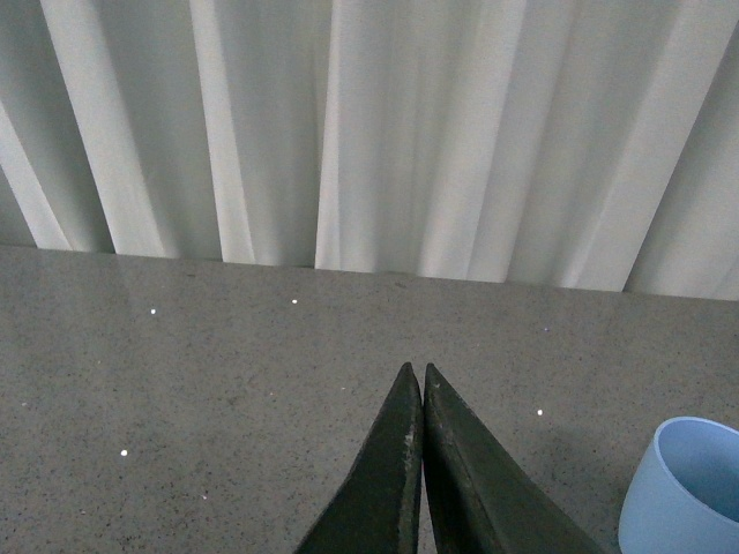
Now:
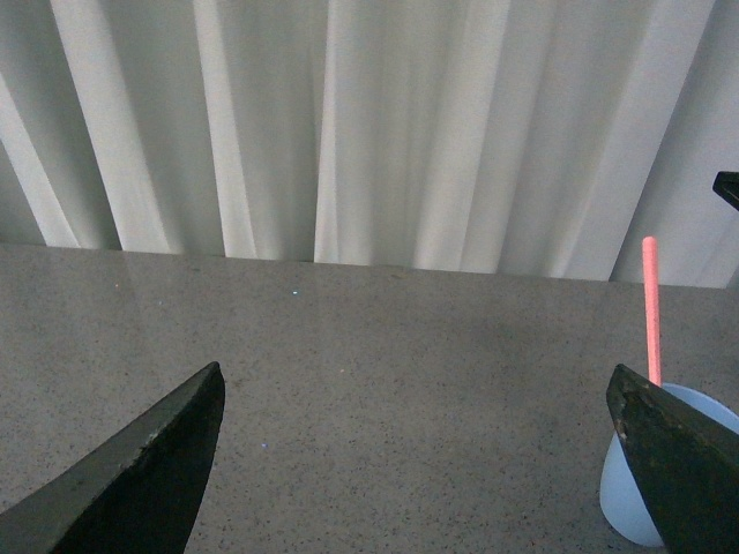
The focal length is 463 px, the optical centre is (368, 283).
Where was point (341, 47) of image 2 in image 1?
[345, 44]
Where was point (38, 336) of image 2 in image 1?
[23, 346]
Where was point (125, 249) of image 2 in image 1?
[118, 253]
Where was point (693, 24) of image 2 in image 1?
[724, 22]
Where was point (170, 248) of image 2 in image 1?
[165, 252]
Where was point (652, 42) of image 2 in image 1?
[679, 41]
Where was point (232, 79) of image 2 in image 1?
[230, 76]
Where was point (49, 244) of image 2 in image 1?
[39, 245]
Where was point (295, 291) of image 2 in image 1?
[294, 300]
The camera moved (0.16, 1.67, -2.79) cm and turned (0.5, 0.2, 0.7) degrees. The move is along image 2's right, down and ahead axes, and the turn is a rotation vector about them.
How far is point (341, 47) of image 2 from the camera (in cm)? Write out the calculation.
Match in image 1: (345, 44)
Lens distortion: small
With the camera's turn undone = (345, 44) rotated by (-0.5, -0.2, -0.7) degrees = (341, 49)
Disparity in y = 49 - 47 = 2 px, too small to triangulate
Estimated depth ≈ 48.9 cm
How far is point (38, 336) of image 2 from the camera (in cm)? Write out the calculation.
Match in image 1: (23, 346)
Lens distortion: small
With the camera's turn undone = (23, 346) rotated by (-0.5, -0.2, -0.7) degrees = (21, 355)
Disparity in y = 355 - 336 = 19 px
Pixels from centre = 355 - 283 = 72 px
Depth = (focal length × move down - pixels from centre × move ahead) / disparity = (463 × 1.67 - 72 × (-2.79)) / 19 = (773.21 - (-200.88)) / 19 = 974.09 / 19 = 51.3 cm
